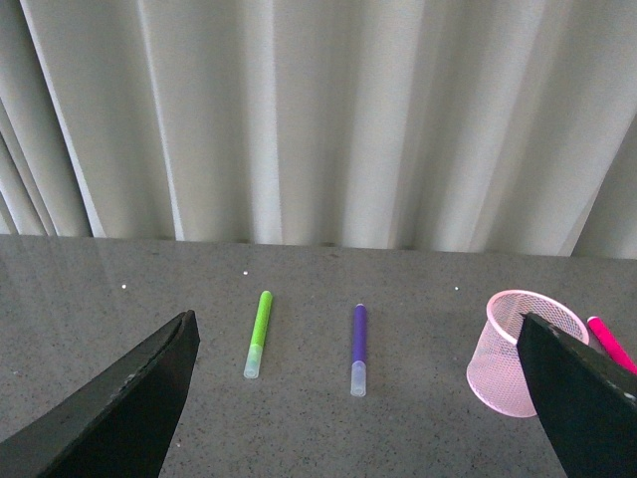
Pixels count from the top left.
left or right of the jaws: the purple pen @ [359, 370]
right
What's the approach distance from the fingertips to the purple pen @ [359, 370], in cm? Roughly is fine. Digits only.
23
